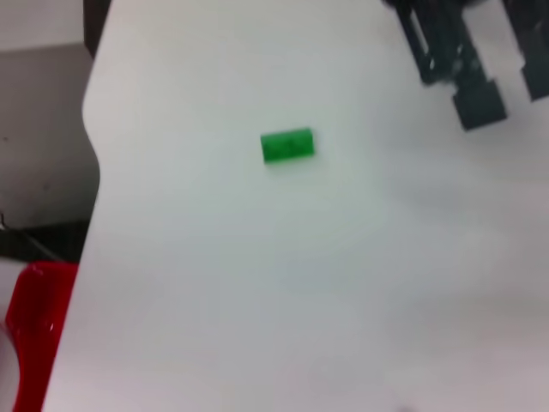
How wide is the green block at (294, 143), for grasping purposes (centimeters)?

I'd estimate 1.7 cm.

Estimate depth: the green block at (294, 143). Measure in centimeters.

Looks like 31.4 cm.

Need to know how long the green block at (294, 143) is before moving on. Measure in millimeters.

I'd guess 30 mm.

